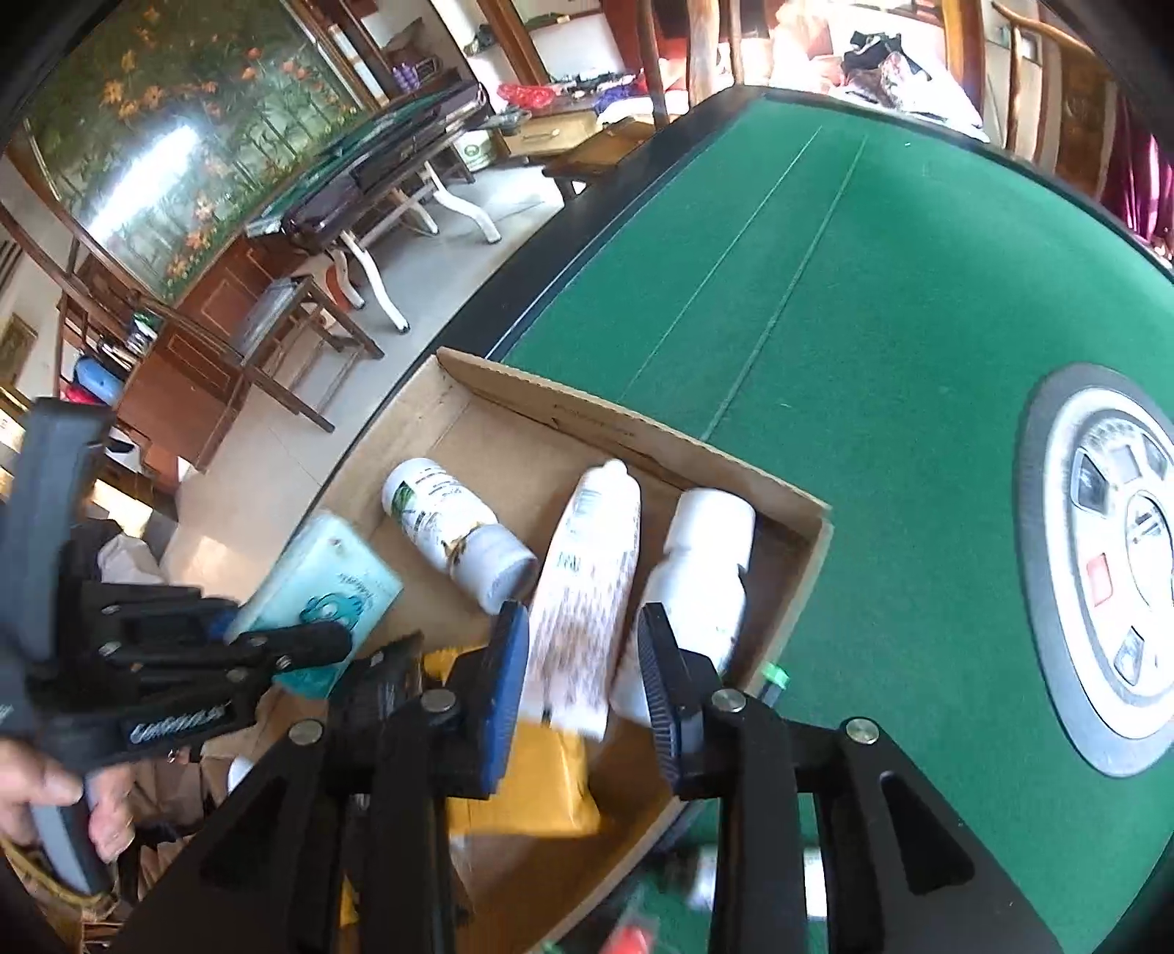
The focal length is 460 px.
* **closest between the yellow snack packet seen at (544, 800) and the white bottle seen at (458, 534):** The yellow snack packet
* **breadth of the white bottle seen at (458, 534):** 3 cm
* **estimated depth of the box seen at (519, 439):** 22 cm
